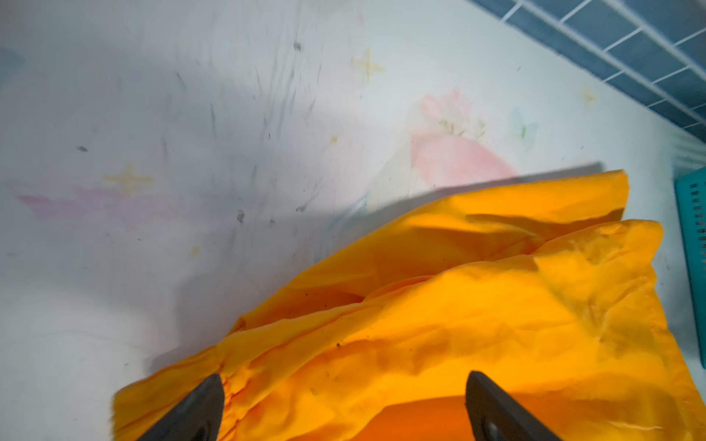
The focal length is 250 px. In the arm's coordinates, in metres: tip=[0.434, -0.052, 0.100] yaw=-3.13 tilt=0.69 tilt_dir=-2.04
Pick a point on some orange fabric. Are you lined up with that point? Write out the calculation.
Orange fabric: at (457, 325)
Going straight down, the gripper lands at: (314, 352)
Error right in the picture ≈ 0.104 m
Error up in the picture ≈ 0.005 m
Picture right, in the arm's axes = (cos(yaw), sin(yaw)) = (cos(-3.13), sin(-3.13)) = (-1.000, -0.012)
Picture up, in the arm's axes = (-sin(yaw), cos(yaw)) = (0.012, -1.000)
Move = error right × picture right + error up × picture up = 0.104 × (-1.000, -0.012) + 0.005 × (0.012, -1.000) = (-0.104, -0.006) m
Goal = tip + move = (0.434, -0.052) + (-0.104, -0.006) = (0.330, -0.058) m
Length of the move = √((-0.104)² + (-0.006)²) = 0.104 m
Lined up (within 0.02 m)? 0.104 ≥ 0.02, so no
